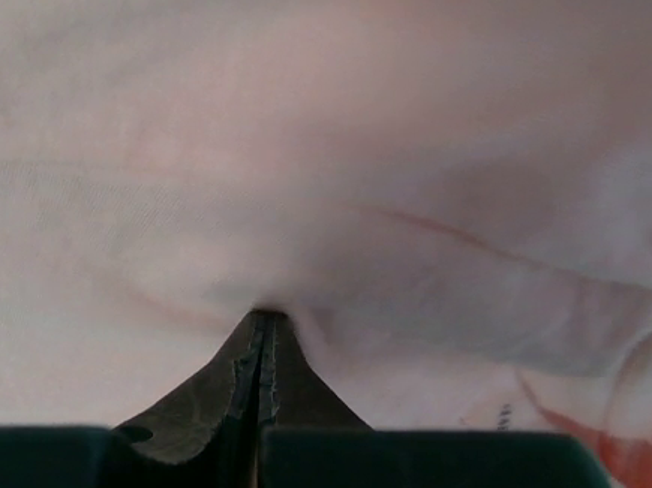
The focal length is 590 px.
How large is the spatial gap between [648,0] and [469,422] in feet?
0.35

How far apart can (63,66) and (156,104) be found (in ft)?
0.06

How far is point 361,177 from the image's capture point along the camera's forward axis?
121 mm

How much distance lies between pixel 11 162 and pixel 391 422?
0.12 metres

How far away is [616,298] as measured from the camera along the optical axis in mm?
133

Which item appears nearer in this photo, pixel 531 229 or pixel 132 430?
pixel 132 430

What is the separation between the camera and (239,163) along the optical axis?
121 millimetres

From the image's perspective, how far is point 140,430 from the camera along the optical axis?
0.07 m

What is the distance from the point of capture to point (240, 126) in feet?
0.39

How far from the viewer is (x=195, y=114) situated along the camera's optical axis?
118 mm

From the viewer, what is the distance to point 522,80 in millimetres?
109

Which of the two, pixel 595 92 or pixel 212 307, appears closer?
pixel 595 92

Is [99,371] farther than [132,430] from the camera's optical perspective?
Yes

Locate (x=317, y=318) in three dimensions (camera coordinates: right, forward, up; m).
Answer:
(-0.002, 0.142, -0.018)

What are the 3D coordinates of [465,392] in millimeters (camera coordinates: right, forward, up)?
(36, 154, -39)

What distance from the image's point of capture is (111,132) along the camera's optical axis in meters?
0.12

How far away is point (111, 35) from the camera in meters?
0.11

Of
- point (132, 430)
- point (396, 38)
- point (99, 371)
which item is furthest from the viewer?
point (99, 371)

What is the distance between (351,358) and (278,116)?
6.6 centimetres

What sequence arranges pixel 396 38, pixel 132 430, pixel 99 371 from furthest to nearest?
pixel 99 371 → pixel 396 38 → pixel 132 430

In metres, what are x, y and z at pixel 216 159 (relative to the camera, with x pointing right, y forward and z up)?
(-0.023, 0.121, 0.017)

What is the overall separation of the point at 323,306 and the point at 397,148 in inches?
1.69

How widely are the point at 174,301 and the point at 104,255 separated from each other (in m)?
0.02
